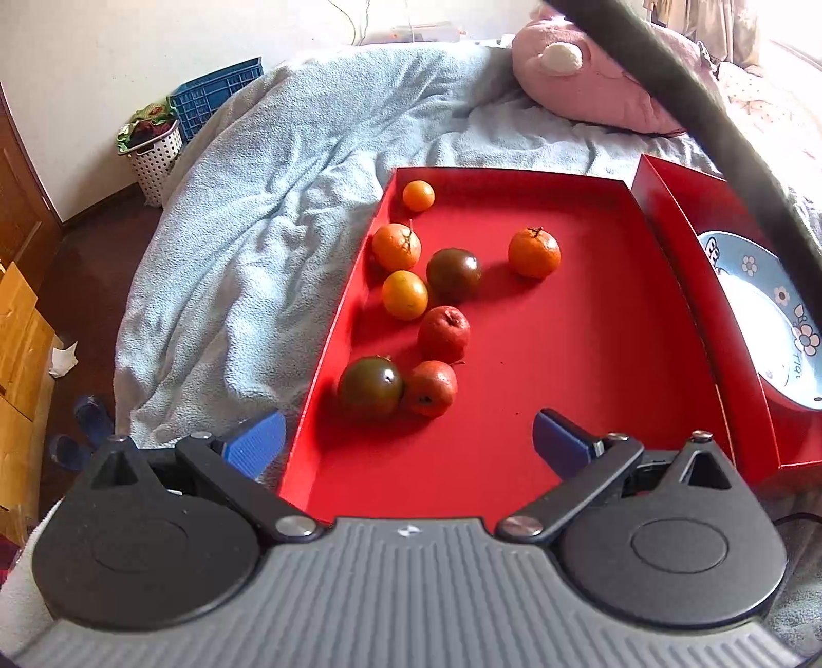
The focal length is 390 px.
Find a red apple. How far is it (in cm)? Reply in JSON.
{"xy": [443, 337], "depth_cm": 23.1}
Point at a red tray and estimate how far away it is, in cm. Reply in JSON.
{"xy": [600, 341], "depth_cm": 24.7}
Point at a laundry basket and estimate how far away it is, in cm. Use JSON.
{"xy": [152, 159], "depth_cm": 132.7}
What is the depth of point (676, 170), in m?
0.312
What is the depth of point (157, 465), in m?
0.079
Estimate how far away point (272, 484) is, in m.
0.188
